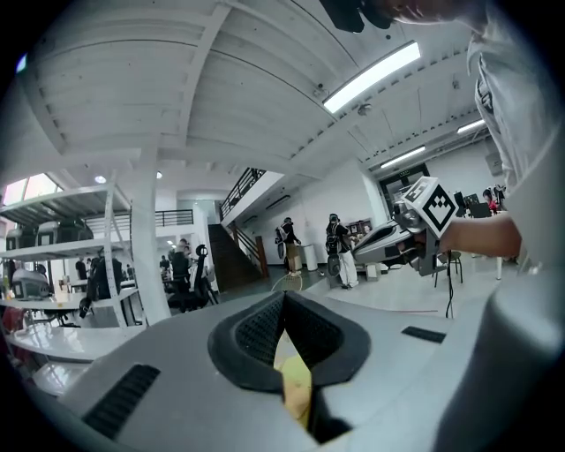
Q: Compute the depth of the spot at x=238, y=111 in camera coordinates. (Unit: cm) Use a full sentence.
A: The distance from the camera to the spot at x=238, y=111 is 134.0 centimetres.
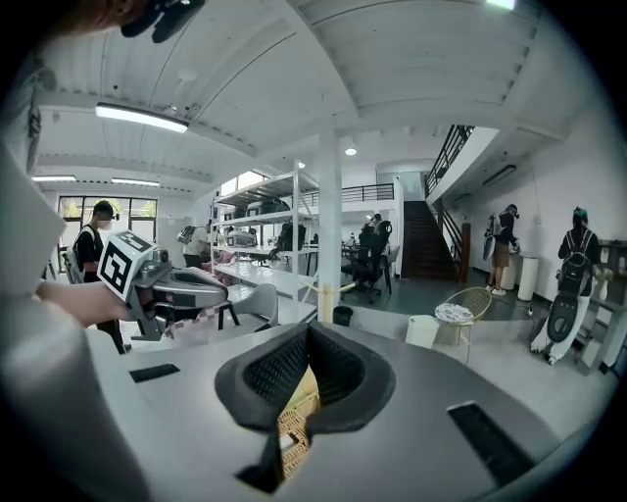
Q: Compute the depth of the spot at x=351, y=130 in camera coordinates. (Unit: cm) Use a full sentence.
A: The distance from the camera to the spot at x=351, y=130 is 165.1 centimetres.
